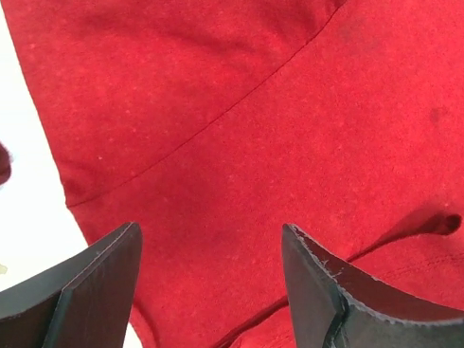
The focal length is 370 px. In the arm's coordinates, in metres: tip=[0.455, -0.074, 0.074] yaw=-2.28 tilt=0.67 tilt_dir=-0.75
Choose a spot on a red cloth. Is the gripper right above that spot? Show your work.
Red cloth: pixel (229, 90)
Going straight down, the gripper lands at: (210, 194)
Error right in the picture: about 0.010 m
Error up in the picture: about 0.057 m
Picture right, in the arm's axes = (cos(yaw), sin(yaw)) = (cos(-2.28), sin(-2.28)) = (-0.651, -0.759)
Picture up, in the arm's axes = (-sin(yaw), cos(yaw)) = (0.759, -0.651)
Move = error right * picture right + error up * picture up = 0.010 * (-0.651, -0.759) + 0.057 * (0.759, -0.651) = (0.037, -0.045) m
New position = tip + move = (0.455, -0.074) + (0.037, -0.045) = (0.492, -0.119) m
Distance to move = sqrt(0.037^2 + (-0.045)^2) = 0.058 m
Lined up (within 0.02 m)? 0.058 >= 0.02, so no
